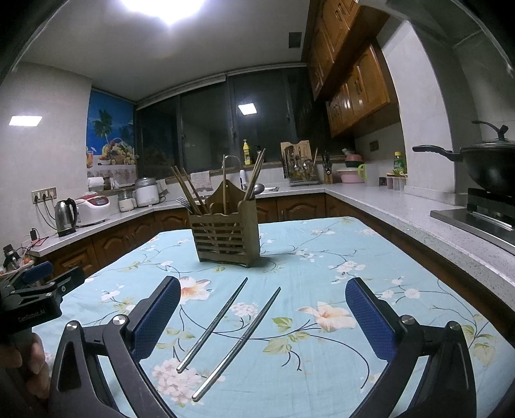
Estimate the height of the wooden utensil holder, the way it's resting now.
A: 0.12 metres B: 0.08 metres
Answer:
A
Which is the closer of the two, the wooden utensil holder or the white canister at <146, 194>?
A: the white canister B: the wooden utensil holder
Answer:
B
